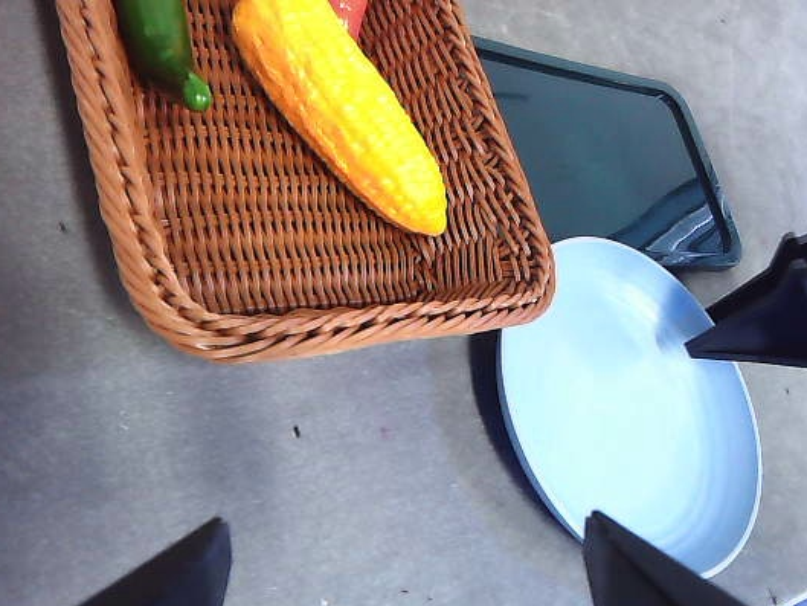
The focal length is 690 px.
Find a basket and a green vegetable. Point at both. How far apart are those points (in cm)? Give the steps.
Basket: at (354, 312), depth ≈ 26.0 cm
Green vegetable: at (162, 45), depth ≈ 28.5 cm
Difference across the image ≈ 13.7 cm
Depth difference = 28.5 - 26.0 = 2.5 cm
Total distance = √(difference across the image² + depth difference²) = √(13.7² + 2.5²) = 13.9 cm
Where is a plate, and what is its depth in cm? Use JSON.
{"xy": [627, 412], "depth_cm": 41.7}
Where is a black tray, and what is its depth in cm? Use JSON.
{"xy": [595, 145], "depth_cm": 49.5}
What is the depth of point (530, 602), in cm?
33.5
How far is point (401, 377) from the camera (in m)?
0.34
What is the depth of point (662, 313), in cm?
46.0
